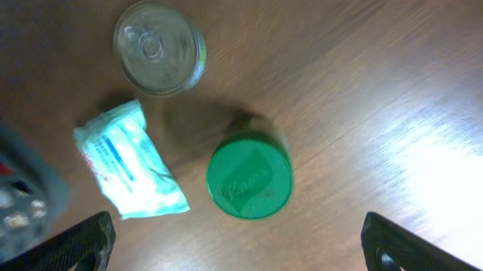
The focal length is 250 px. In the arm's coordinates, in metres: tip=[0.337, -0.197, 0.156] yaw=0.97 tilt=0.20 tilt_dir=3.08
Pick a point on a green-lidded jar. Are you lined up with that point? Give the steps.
Green-lidded jar: at (250, 174)
Going straight down, the gripper lands at: (252, 154)
Error right in the image ≈ -0.001 m
Error up in the image ≈ -0.015 m
Image right, in the arm's axes = (cos(yaw), sin(yaw)) = (cos(0.97), sin(0.97)) = (0.565, 0.825)
Image up, in the arm's axes = (-sin(yaw), cos(yaw)) = (-0.825, 0.565)
Move = error right · image right + error up · image up = -0.001 · (0.565, 0.825) + (-0.015) · (-0.825, 0.565) = (0.012, -0.009) m
Target = tip + move = (0.337, -0.197) + (0.012, -0.009) = (0.349, -0.206) m
Distance to move = √(0.012² + (-0.009)²) = 0.015 m
Lined up (within 0.02 m)? 0.015 < 0.02, so yes
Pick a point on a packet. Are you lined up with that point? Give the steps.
Packet: at (138, 184)
Going straight down, the gripper lands at: (252, 154)
Error right in the image ≈ -0.115 m
Error up in the image ≈ -0.052 m
Image right, in the arm's axes = (cos(yaw), sin(yaw)) = (cos(0.97), sin(0.97)) = (0.565, 0.825)
Image up, in the arm's axes = (-sin(yaw), cos(yaw)) = (-0.825, 0.565)
Move = error right · image right + error up · image up = -0.115 · (0.565, 0.825) + (-0.052) · (-0.825, 0.565) = (-0.022, -0.124) m
Target = tip + move = (0.337, -0.197) + (-0.022, -0.124) = (0.315, -0.321) m
Distance to move = √((-0.022)² + (-0.124)²) = 0.126 m
Lined up (within 0.02 m)? 0.126 ≥ 0.02, so no
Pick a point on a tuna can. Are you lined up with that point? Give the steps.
Tuna can: at (160, 48)
Going straight down, the gripper lands at: (252, 154)
Error right in the image ≈ -0.084 m
Error up in the image ≈ 0.077 m
Image right, in the arm's axes = (cos(yaw), sin(yaw)) = (cos(0.97), sin(0.97)) = (0.565, 0.825)
Image up, in the arm's axes = (-sin(yaw), cos(yaw)) = (-0.825, 0.565)
Move = error right · image right + error up · image up = -0.084 · (0.565, 0.825) + 0.077 · (-0.825, 0.565) = (-0.111, -0.026) m
Target = tip + move = (0.337, -0.197) + (-0.111, -0.026) = (0.226, -0.223) m
Distance to move = √((-0.111)² + (-0.026)²) = 0.114 m
Lined up (within 0.02 m)? 0.114 ≥ 0.02, so no
